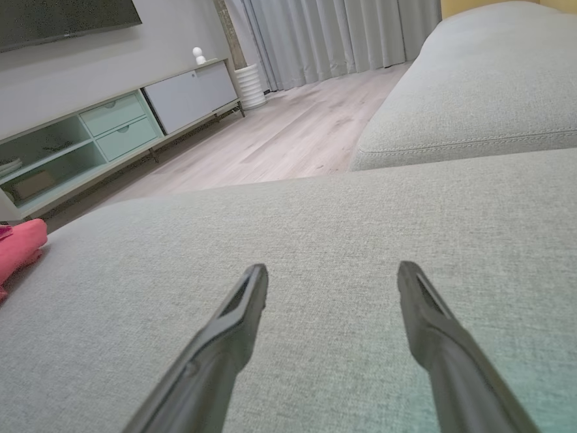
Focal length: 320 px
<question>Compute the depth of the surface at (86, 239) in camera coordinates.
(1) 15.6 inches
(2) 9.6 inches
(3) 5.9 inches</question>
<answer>1</answer>
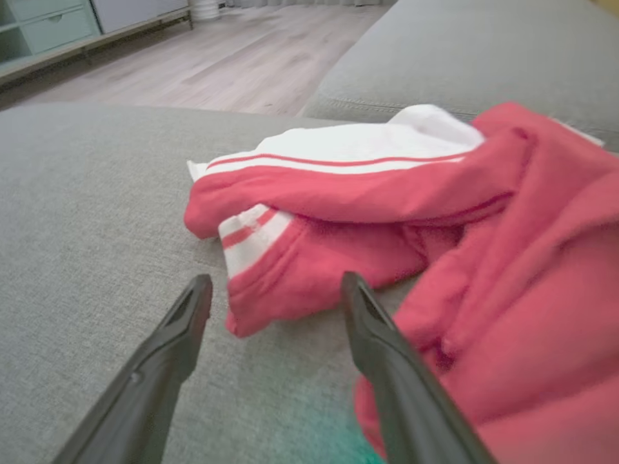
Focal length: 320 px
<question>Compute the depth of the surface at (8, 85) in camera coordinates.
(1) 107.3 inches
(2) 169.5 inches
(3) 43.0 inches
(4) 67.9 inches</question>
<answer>4</answer>
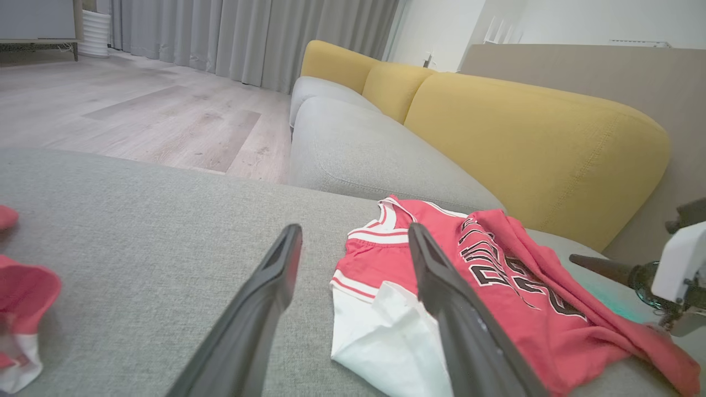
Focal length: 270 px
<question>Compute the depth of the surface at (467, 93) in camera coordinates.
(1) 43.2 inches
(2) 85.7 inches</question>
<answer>1</answer>
